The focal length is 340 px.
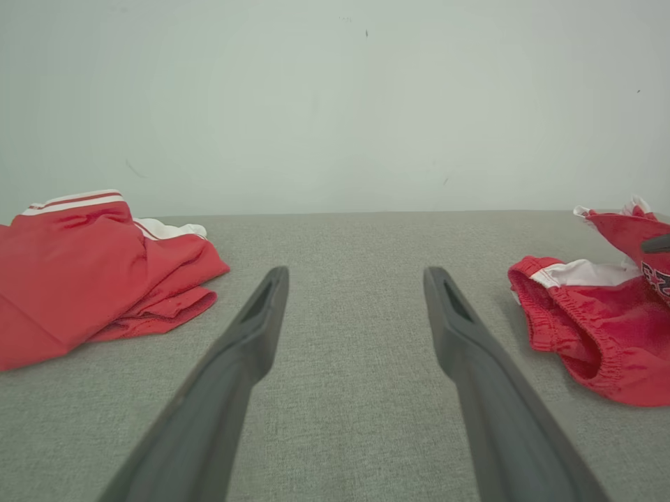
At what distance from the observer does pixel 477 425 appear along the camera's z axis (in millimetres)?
67

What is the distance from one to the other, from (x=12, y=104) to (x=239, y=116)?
1.117 ft

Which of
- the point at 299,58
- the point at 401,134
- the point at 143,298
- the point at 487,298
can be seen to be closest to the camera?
the point at 143,298

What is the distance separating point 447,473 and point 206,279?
0.243m

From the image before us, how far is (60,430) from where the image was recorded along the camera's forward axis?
21.0 cm

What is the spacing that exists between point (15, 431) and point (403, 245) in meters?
0.352

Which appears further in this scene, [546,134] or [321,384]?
[546,134]

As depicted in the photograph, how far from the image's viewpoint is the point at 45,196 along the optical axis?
586 mm

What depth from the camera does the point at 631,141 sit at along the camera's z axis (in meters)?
0.656

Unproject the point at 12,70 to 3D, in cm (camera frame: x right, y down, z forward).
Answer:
(-47.7, -26.8, 48.9)

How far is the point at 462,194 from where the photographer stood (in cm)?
67.4

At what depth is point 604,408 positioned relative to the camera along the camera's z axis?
0.756ft

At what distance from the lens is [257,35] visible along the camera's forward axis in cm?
50.3

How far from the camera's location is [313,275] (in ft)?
1.104

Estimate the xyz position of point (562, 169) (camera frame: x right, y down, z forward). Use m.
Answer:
(0.471, -0.170, 0.670)

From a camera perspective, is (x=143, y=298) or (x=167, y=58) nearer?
(x=143, y=298)

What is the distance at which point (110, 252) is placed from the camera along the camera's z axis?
0.289 meters

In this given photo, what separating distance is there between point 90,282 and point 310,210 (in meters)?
0.422

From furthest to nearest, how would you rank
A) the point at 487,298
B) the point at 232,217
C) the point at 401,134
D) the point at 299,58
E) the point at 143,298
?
the point at 401,134 > the point at 299,58 > the point at 232,217 > the point at 487,298 > the point at 143,298

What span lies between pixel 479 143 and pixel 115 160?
644 mm

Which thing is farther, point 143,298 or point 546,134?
point 546,134

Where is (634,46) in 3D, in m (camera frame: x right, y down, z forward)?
(0.551, -0.378, 0.562)

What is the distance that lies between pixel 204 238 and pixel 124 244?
82 mm
